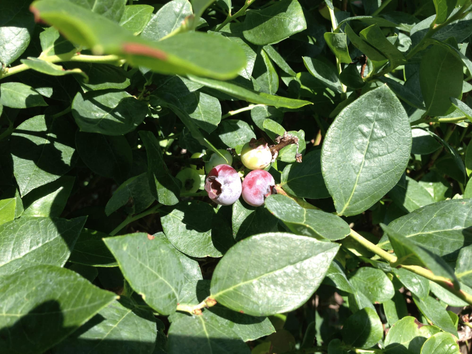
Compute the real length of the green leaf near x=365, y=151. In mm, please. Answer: Roughly 44mm
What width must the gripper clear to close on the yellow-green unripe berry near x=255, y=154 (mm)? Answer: Roughly 10mm
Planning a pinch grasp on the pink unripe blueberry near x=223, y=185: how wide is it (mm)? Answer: Roughly 13mm
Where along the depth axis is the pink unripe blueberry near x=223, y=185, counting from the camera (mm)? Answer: Roughly 169mm
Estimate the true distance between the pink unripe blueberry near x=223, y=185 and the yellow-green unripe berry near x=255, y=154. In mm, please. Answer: Roughly 15mm
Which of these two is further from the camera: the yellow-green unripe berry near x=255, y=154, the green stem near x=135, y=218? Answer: The green stem
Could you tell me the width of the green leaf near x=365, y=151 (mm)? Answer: Roughly 28mm
